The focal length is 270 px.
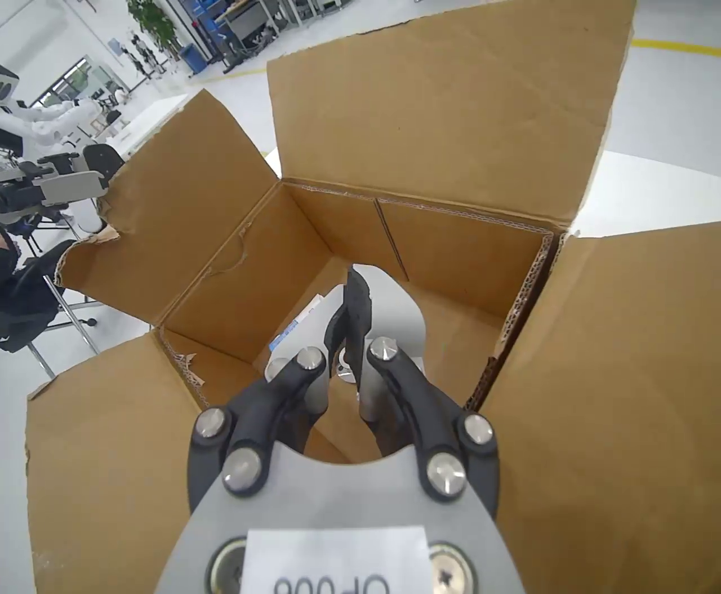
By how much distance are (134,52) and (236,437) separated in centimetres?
751.8

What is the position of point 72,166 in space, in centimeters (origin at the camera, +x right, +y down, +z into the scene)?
(-30.0, -13.4, 27.1)

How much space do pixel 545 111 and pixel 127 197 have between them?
325 millimetres

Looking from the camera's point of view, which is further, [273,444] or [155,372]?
[155,372]

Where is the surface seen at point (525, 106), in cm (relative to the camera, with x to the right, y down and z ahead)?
(10.1, -10.5, 14.5)

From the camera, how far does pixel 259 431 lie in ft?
0.217

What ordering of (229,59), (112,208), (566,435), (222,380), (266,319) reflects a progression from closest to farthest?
(566,435) < (112,208) < (222,380) < (266,319) < (229,59)

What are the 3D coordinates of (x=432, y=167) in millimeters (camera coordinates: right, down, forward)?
(61, -91, 198)

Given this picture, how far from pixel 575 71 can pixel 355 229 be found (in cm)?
22.8

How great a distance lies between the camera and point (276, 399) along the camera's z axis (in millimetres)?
75

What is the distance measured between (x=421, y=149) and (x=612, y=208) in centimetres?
28.5

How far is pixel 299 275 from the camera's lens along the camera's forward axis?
0.405 meters

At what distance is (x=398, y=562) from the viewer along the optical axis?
45 mm

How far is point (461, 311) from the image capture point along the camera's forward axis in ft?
1.039

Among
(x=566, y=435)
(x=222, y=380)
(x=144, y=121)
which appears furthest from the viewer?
(x=144, y=121)

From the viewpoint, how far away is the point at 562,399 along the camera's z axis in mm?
115

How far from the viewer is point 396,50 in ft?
0.595

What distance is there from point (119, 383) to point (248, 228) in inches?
7.74

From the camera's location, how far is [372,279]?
0.112 meters

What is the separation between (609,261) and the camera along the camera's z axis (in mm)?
133

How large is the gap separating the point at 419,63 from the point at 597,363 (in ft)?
0.678

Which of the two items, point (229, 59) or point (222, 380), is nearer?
point (222, 380)

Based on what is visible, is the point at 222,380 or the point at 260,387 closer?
the point at 260,387
